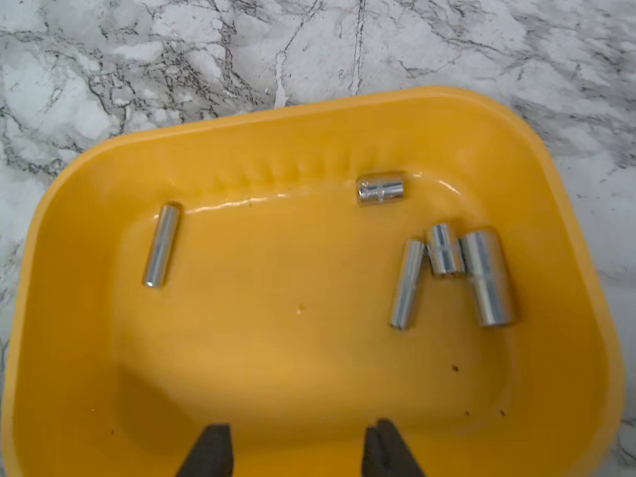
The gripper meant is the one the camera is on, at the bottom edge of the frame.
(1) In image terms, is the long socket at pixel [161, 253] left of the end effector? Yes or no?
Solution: Yes.
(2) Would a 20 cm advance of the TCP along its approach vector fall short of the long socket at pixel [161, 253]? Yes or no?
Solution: No.
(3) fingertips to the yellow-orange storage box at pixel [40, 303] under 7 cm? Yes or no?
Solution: No.
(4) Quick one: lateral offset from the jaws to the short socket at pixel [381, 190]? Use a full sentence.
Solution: The arm's lateral step to align the jaws with the short socket at pixel [381, 190] is 2 in right.
